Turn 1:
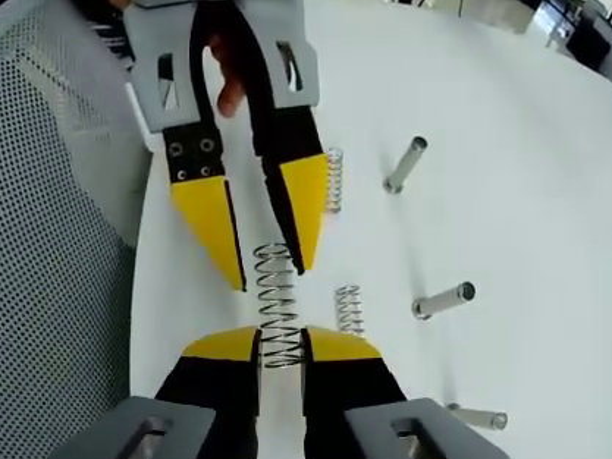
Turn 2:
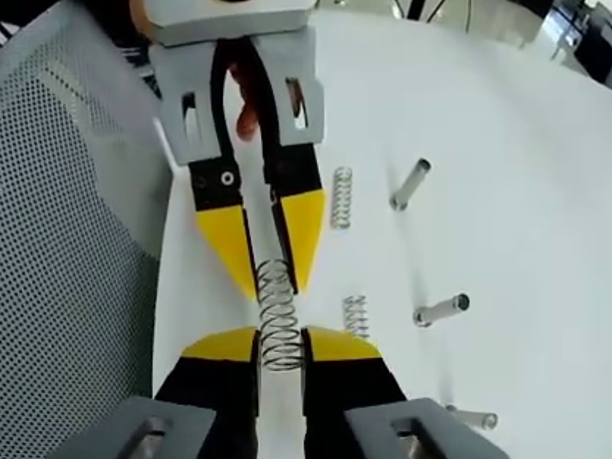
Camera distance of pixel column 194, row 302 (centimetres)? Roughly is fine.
21 cm.
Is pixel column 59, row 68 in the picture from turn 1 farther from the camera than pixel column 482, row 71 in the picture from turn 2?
No.
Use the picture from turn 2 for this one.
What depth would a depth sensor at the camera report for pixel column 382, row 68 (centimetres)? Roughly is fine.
36 cm.
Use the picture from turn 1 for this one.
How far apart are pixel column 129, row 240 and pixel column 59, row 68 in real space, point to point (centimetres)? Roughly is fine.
15 cm.
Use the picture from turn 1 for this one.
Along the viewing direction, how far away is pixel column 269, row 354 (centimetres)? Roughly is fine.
12 cm.
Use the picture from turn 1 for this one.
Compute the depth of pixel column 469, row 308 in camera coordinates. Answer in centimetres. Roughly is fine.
21 cm.
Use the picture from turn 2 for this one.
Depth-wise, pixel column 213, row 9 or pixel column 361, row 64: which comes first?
Pixel column 213, row 9.
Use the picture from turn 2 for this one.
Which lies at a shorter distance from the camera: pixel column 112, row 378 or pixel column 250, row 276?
Pixel column 250, row 276.
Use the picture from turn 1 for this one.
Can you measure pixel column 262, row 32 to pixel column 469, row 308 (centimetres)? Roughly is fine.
23 cm.
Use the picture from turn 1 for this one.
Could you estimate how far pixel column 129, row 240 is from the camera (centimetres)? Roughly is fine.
23 cm.
